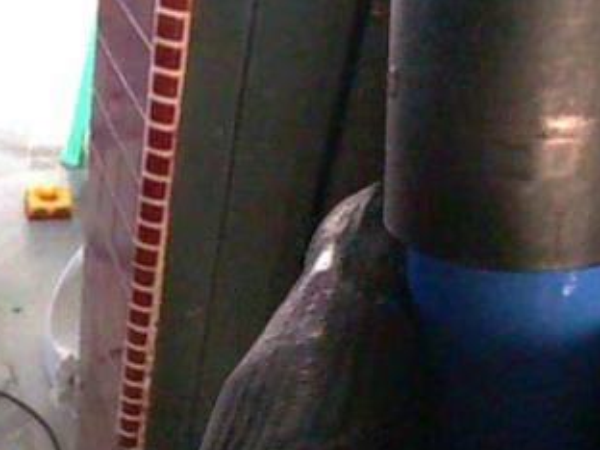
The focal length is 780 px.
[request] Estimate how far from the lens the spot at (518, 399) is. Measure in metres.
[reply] about 0.065 m
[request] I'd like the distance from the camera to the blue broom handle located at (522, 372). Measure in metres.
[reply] about 0.064 m
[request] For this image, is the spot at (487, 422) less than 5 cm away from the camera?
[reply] no
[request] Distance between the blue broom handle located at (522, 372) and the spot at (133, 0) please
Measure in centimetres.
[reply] about 49.2 cm
